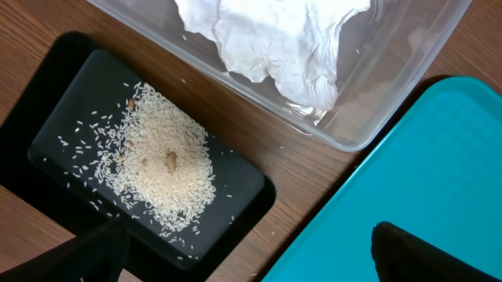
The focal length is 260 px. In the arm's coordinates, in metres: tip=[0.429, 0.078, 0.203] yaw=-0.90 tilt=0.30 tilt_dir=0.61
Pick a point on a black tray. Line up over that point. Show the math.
Black tray: pixel (35, 181)
Going straight down, the gripper lands at: (249, 143)
Offset right in the image ≈ -0.260 m
Offset up in the image ≈ -0.048 m
Image right, in the arm's axes = (cos(yaw), sin(yaw)) = (cos(-0.90), sin(-0.90)) = (0.622, -0.783)
Image up, in the arm's axes = (-sin(yaw), cos(yaw)) = (0.783, 0.622)
Move = offset right × image right + offset up × image up = -0.260 × (0.622, -0.783) + (-0.048) × (0.783, 0.622) = (-0.199, 0.174) m
New position = tip + move = (0.429, 0.078) + (-0.199, 0.174) = (0.230, 0.252) m
Length of the move = √((-0.199)² + 0.174²) = 0.264 m
Already lined up (within 0.02 m)? 0.264 ≥ 0.02, so no
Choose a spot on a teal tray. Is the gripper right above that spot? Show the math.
Teal tray: pixel (424, 184)
Going straight down, the gripper lands at: (249, 143)
Offset right in the image ≈ 0.214 m
Offset up in the image ≈ -0.049 m
Image right, in the arm's axes = (cos(yaw), sin(yaw)) = (cos(-0.90), sin(-0.90)) = (0.622, -0.783)
Image up, in the arm's axes = (-sin(yaw), cos(yaw)) = (0.783, 0.622)
Move = offset right × image right + offset up × image up = 0.214 × (0.622, -0.783) + (-0.049) × (0.783, 0.622) = (0.095, -0.198) m
New position = tip + move = (0.429, 0.078) + (0.095, -0.198) = (0.524, -0.120) m
Length of the move = √(0.095² + (-0.198)²) = 0.220 m
Lined up (within 0.02 m)? 0.220 ≥ 0.02, so no
